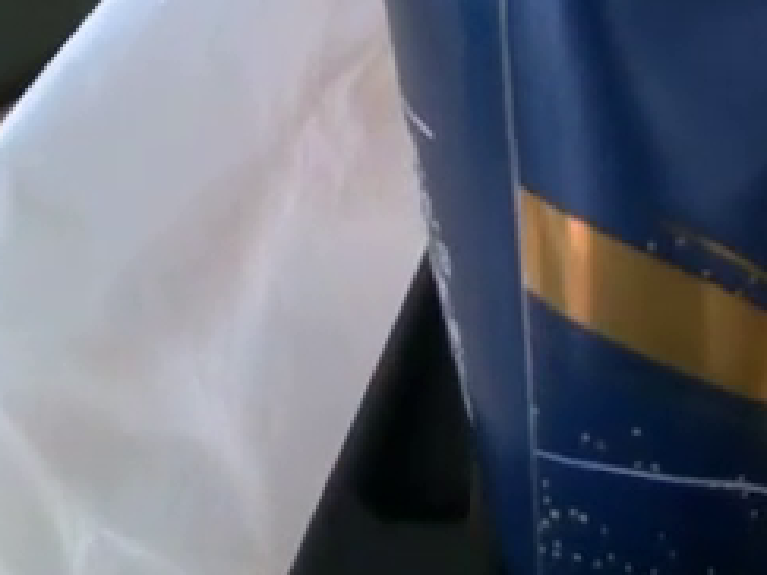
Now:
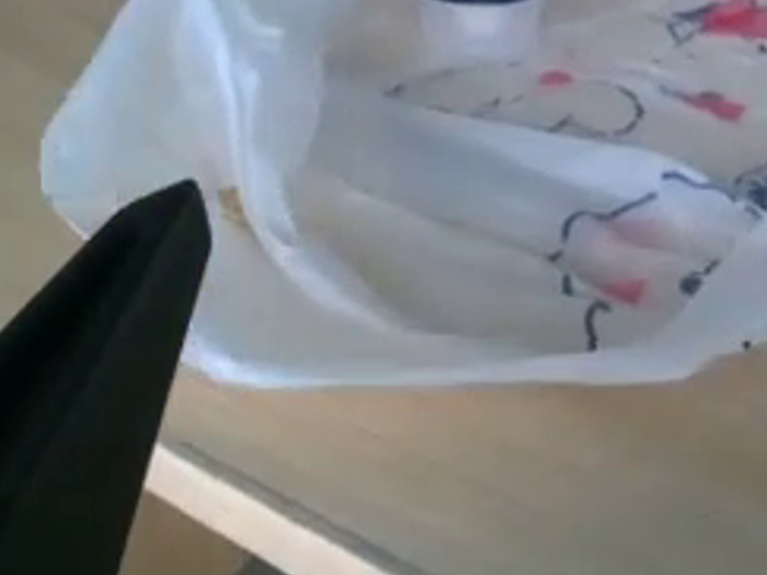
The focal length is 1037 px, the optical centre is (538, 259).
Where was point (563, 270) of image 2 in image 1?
out of view
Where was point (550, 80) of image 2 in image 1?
out of view
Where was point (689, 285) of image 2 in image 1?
out of view
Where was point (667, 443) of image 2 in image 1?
out of view
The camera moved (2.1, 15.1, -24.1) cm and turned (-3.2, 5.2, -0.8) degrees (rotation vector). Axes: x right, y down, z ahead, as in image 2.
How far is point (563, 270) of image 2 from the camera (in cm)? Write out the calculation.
Match in image 1: out of view, so can't triangulate
Estimated depth: about 27.0 cm
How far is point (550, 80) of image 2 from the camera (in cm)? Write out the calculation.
Match in image 1: out of view, so can't triangulate
Estimated depth: about 36.7 cm
